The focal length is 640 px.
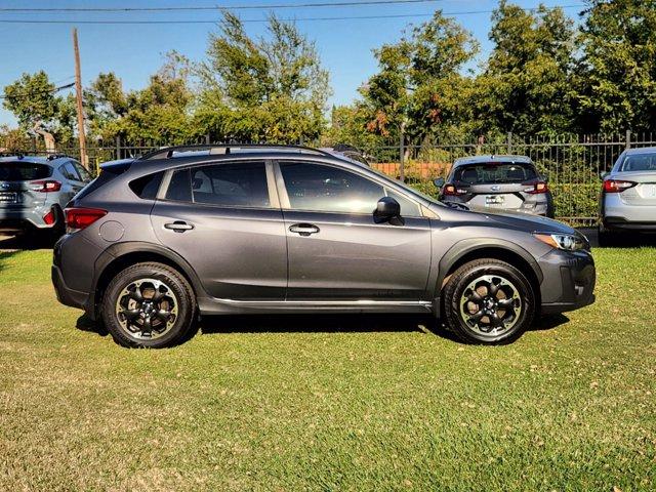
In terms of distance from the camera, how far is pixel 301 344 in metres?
5.34

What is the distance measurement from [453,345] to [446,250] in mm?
786

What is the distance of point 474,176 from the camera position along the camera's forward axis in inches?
379

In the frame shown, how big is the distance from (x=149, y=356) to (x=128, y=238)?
3.14 feet

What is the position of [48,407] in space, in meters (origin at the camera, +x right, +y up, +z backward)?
(-1.75, -1.01, -4.02)

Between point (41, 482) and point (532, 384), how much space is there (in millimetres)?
3002

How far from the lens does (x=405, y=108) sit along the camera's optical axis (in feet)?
120

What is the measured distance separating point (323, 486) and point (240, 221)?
2640 millimetres

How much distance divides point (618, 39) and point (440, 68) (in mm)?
13464

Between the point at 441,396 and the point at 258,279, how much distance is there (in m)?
1.83

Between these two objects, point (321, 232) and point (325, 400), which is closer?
point (325, 400)

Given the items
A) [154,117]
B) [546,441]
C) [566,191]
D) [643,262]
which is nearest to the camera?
[546,441]

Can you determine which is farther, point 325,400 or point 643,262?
point 643,262

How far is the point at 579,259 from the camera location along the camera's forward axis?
17.6 feet

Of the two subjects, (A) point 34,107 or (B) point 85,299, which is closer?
(B) point 85,299

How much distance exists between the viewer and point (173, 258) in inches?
203

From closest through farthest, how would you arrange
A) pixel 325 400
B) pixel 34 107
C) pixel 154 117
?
pixel 325 400 → pixel 154 117 → pixel 34 107

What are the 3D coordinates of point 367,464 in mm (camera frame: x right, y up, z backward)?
(197, -1094, -3209)

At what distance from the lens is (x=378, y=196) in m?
5.32

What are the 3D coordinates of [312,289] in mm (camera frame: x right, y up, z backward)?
(-130, -355, -5230)

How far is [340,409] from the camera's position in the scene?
392 cm

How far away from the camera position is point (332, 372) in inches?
182

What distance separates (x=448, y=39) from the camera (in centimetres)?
4028
